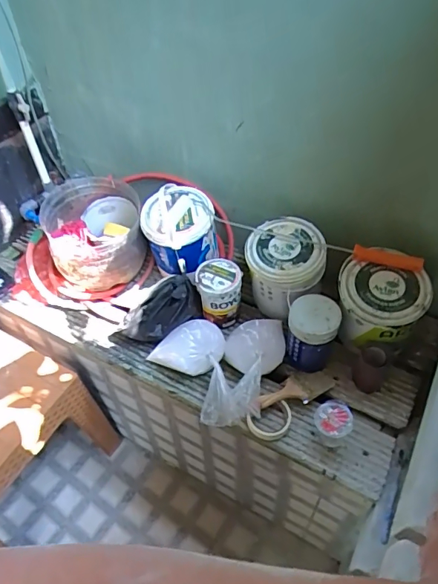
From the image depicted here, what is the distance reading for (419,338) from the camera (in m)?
1.062

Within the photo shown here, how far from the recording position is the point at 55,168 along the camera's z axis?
1.381 meters

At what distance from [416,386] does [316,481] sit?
31.4 centimetres

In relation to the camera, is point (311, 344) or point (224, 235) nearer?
point (311, 344)

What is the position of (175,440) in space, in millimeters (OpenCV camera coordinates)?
(-122, 419, 1272)

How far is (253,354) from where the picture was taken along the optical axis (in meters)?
1.002

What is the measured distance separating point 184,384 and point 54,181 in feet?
2.386

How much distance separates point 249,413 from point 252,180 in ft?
2.383

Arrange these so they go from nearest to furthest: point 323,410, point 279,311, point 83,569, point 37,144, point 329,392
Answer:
point 83,569 → point 323,410 → point 329,392 → point 279,311 → point 37,144

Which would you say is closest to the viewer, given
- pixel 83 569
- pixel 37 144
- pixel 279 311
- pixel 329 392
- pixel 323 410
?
pixel 83 569

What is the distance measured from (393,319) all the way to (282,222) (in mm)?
340

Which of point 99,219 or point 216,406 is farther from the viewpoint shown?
point 99,219

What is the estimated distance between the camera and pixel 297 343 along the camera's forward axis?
996mm

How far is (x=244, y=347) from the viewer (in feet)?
3.348

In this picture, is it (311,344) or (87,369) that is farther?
(87,369)

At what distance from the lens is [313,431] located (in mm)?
982

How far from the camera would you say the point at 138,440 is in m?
1.487

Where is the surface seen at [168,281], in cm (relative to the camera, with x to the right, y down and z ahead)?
(-12.2, -2.6, 108.3)

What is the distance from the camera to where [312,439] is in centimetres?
97.1

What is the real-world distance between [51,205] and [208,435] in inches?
26.97

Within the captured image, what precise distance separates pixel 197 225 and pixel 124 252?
0.203 meters

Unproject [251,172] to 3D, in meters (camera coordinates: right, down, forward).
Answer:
(0.096, -0.353, 1.340)

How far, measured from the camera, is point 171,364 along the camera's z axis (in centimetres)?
106.9
